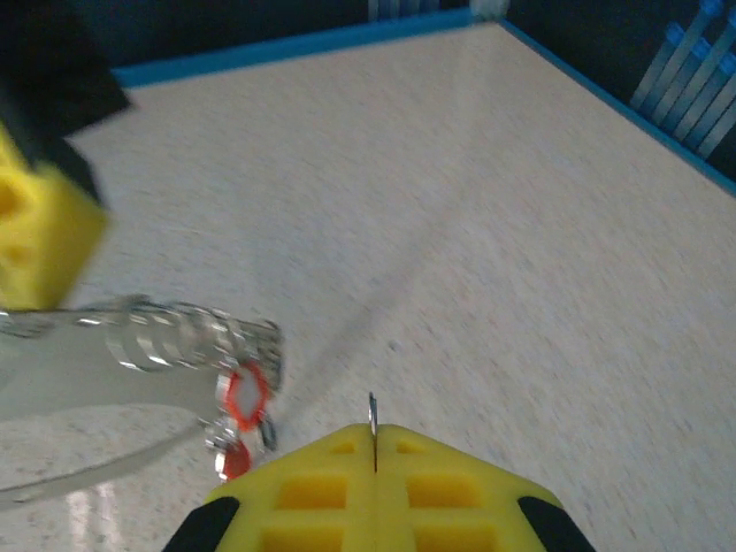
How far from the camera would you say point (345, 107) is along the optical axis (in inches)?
21.71

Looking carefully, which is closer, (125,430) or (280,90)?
(125,430)

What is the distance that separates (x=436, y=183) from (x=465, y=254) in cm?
9.9

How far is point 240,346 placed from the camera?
0.171 m

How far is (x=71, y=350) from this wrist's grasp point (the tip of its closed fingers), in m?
0.098

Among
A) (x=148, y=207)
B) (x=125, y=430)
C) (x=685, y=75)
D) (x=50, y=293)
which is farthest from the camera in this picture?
(x=685, y=75)

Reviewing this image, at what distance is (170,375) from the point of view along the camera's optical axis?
0.513 ft

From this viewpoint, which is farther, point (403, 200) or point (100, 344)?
point (403, 200)

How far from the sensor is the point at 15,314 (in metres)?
0.117

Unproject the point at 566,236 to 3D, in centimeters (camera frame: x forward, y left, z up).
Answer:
(43.3, -19.0, 4.3)

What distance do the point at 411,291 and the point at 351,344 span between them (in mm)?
72

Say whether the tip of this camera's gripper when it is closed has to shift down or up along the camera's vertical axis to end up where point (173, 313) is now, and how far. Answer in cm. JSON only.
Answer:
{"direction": "up", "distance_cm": 2.4}

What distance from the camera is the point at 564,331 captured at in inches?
14.41

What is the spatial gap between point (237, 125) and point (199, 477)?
0.386m

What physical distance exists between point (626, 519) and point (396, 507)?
0.978 feet

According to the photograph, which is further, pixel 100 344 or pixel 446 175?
pixel 446 175

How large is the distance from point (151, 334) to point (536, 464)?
26.3 cm

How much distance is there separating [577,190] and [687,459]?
0.277m

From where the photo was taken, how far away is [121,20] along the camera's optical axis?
22.21 inches

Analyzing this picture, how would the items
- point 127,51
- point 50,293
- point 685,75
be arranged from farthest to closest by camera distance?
point 127,51 > point 685,75 > point 50,293

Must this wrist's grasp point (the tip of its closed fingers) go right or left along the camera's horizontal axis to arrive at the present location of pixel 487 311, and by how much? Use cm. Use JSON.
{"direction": "right", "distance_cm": 9.6}

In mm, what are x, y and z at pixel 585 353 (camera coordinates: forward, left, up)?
(354, -171, -58)

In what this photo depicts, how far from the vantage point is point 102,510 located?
0.891 feet

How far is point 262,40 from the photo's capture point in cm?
66.0

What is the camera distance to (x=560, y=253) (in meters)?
0.419

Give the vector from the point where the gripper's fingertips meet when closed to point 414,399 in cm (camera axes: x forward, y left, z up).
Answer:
(23.2, -3.1, -5.1)

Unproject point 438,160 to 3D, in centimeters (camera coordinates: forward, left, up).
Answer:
(49.6, -7.6, 13.2)
